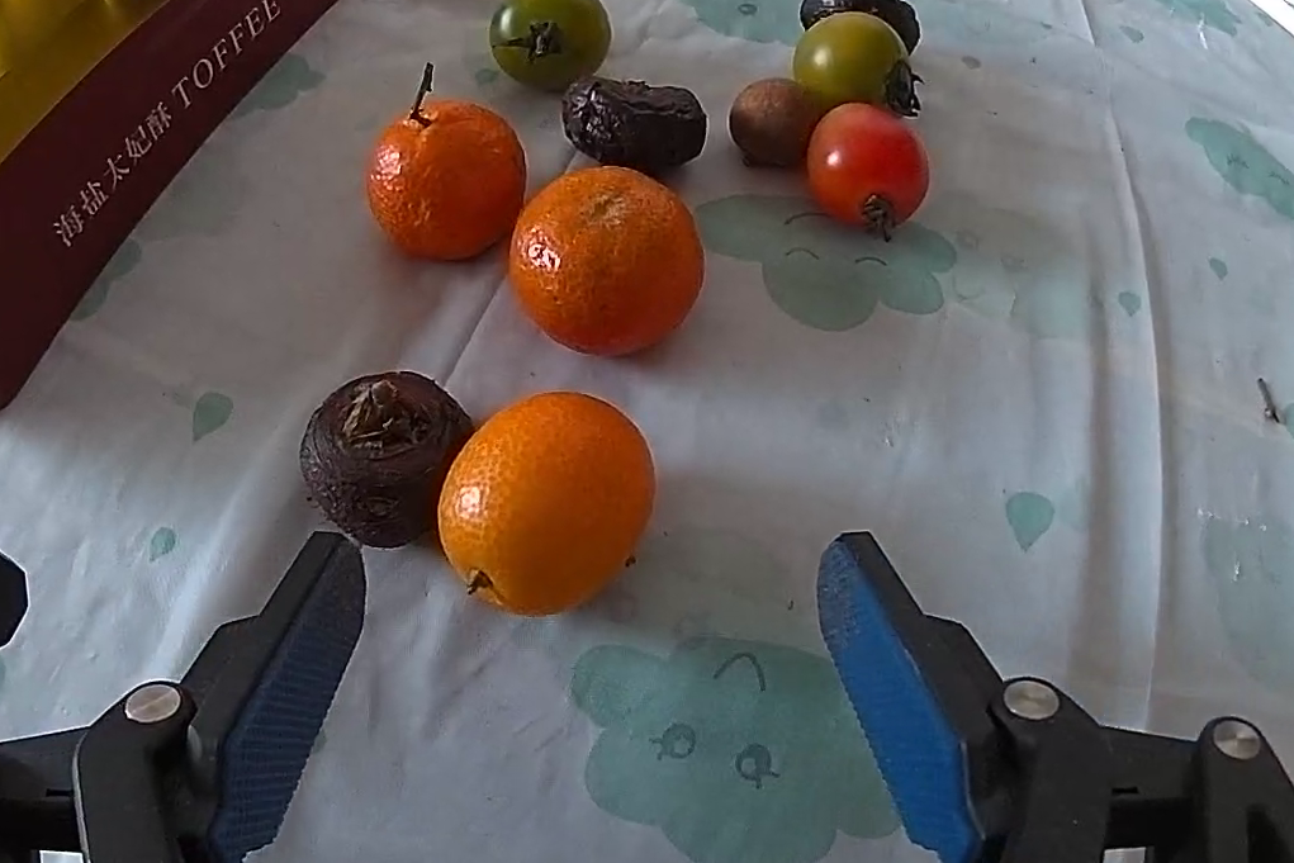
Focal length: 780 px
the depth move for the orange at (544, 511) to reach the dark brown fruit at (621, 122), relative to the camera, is farther
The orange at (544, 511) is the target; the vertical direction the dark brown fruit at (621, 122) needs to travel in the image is down.
